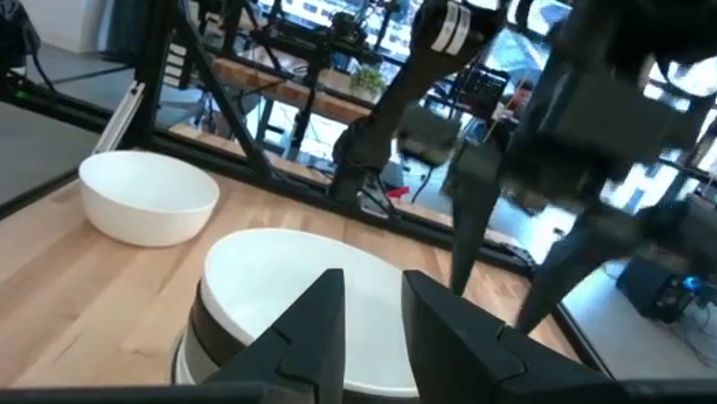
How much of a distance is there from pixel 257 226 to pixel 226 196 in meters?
0.091

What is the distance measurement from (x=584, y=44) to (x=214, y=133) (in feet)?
2.491

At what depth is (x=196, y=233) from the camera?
0.542 m

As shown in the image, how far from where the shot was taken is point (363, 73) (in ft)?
6.284

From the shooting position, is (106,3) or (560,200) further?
(106,3)

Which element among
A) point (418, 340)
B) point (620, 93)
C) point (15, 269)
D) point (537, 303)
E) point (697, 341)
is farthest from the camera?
point (697, 341)

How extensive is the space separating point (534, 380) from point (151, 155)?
0.607 m

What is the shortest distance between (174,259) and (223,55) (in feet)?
5.065

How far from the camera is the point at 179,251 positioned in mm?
515

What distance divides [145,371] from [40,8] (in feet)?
13.998

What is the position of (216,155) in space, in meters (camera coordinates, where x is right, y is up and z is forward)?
(-0.253, 0.083, 0.786)

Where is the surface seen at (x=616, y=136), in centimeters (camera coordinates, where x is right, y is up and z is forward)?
(12.1, 3.1, 21.2)

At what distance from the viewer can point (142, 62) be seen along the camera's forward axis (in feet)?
2.236

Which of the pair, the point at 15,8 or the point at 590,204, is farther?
the point at 15,8

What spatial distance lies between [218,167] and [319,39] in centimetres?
131.9

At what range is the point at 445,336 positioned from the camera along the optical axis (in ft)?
0.258

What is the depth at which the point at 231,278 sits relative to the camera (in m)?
0.216

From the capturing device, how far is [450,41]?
1.636 feet

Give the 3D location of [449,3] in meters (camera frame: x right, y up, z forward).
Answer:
(0.095, 0.208, 0.474)

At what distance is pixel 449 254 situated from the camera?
797 mm

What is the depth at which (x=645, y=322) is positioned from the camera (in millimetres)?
3148

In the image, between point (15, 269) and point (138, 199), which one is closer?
point (15, 269)

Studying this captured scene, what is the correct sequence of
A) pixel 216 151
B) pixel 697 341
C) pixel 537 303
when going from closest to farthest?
pixel 537 303
pixel 216 151
pixel 697 341
